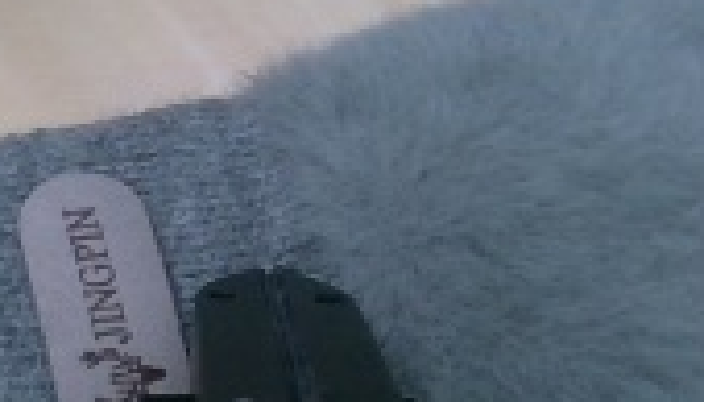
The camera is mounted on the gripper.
So how far away from us is the spot at (416, 275) in this picture?
Answer: 12.9 cm
So how far away from us is the spot at (200, 43) in this picture?
Answer: 16.6 cm
So how far away from us is the spot at (84, 188) in this picture?
Answer: 13.4 cm
So how far away from us is the spot at (155, 105) in this picture?
Answer: 15.8 cm
So how far away from us is the spot at (233, 47) in this picture?
Answer: 16.6 cm
So how far away from us is the spot at (238, 84) in this picture?
Answer: 16.2 cm
How far off is the spot at (84, 188) from the spot at (155, 105)?
Answer: 2.9 cm
